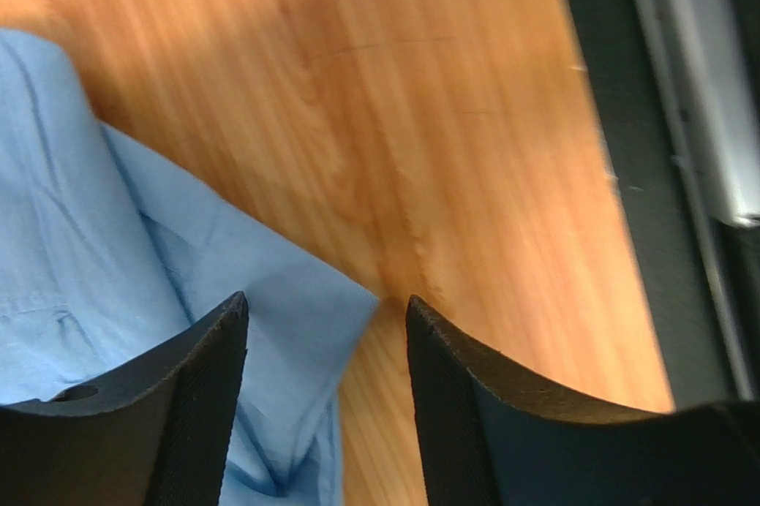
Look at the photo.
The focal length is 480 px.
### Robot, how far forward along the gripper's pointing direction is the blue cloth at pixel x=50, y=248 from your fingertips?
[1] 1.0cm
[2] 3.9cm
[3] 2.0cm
[3] 2.0cm

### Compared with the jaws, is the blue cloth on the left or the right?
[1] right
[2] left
[2] left

